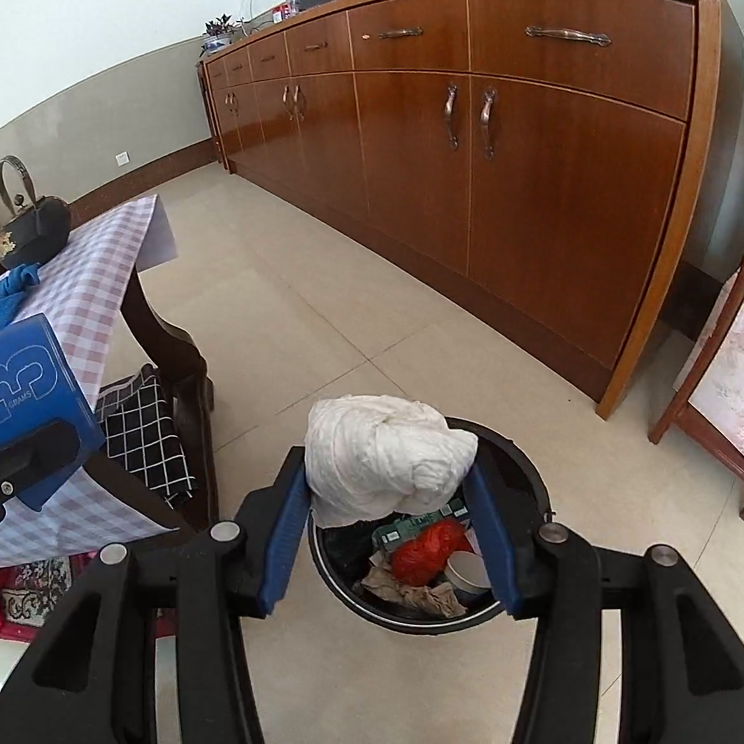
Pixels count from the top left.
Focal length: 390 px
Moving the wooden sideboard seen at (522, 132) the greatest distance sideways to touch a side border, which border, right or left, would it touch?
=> Left
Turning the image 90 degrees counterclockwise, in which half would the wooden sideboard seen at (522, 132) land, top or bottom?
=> Top
